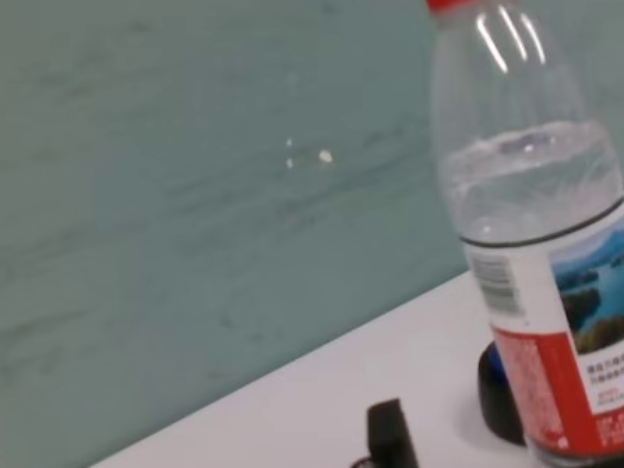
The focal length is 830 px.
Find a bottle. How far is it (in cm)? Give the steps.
Pixel: (552, 228)
Endpoints: (455, 229), (620, 173)
Span in the image = √((620 − 455)² + (229 − 173)²) = 174 px
Real span ≈ 6.2 cm
Depth = focal length × real span / span in the image = 830 × 6.2 / 174 = 29.6 cm
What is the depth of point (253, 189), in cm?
55.7
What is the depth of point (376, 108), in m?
0.590
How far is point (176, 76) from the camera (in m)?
0.525
